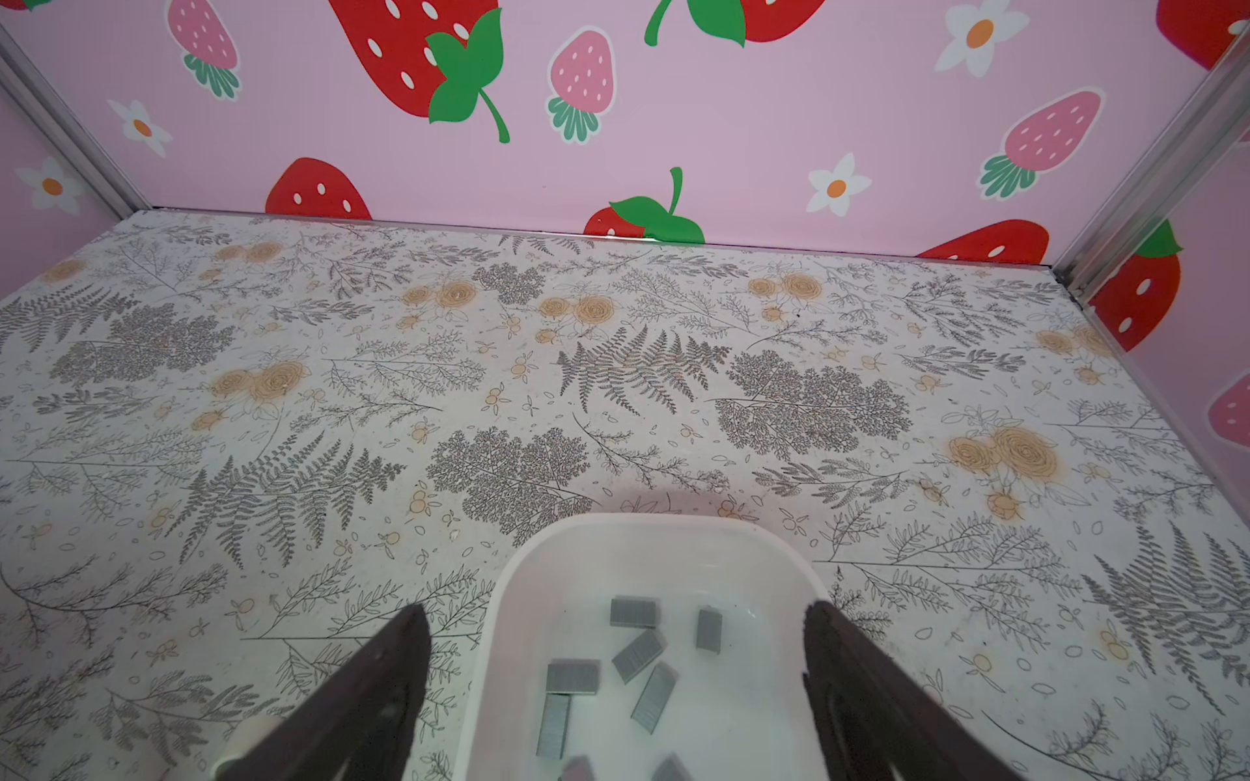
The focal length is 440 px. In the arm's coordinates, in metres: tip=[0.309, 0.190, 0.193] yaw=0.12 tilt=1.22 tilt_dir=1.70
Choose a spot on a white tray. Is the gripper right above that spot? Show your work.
White tray: pixel (736, 722)
Spot straight below the gripper: (623, 739)
Gap right in the image ≈ 0.059 m
Gap up in the image ≈ 0.006 m
Image right, in the arm's axes = (cos(yaw), sin(yaw)) = (cos(0.12), sin(0.12)) = (0.993, 0.120)
Image up, in the arm's axes = (-sin(yaw), cos(yaw)) = (-0.120, 0.993)
Move = gap right × image right + gap up × image up = 0.059 × (0.993, 0.120) + 0.006 × (-0.120, 0.993) = (0.058, 0.013) m
New position = tip + move = (0.309, 0.190) + (0.058, 0.013) = (0.367, 0.203) m
Distance to move = √(0.058² + 0.013²) = 0.059 m
Lined up (within 0.02 m)? 0.059 ≥ 0.02, so no
